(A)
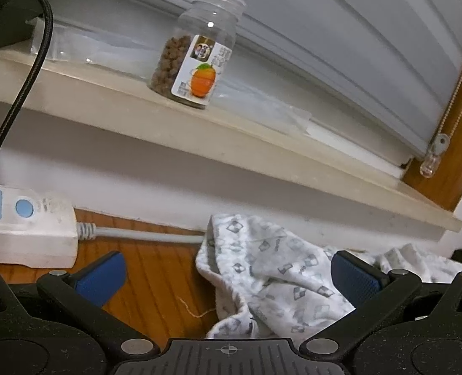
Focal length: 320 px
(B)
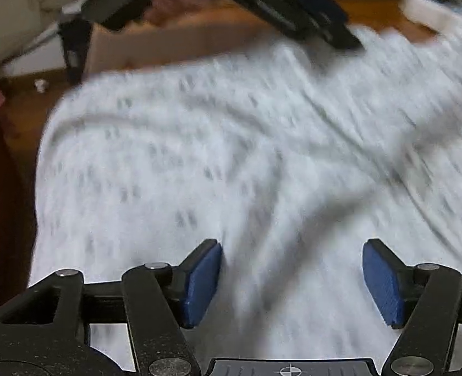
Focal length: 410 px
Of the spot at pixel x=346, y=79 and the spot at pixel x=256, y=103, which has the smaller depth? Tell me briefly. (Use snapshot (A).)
The spot at pixel x=256, y=103, it seems.
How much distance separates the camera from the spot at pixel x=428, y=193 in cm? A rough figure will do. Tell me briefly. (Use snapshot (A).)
52 cm or so.
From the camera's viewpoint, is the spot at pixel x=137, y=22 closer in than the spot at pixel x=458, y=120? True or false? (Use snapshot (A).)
True.
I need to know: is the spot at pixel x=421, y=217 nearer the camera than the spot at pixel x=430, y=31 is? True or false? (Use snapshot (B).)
True.
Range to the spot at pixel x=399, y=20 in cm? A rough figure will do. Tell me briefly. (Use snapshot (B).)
About 37 cm from the camera.
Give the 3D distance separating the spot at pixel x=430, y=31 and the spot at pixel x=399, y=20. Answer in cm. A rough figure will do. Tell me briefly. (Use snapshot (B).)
roughly 4 cm
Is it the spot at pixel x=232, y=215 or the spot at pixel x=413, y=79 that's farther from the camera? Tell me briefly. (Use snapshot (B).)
That's the spot at pixel x=413, y=79.
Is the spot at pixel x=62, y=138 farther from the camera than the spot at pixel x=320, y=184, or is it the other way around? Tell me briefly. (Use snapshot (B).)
The farther one is the spot at pixel x=62, y=138.
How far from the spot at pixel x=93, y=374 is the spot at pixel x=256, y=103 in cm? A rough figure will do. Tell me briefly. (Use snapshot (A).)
Best guess: 27 cm.
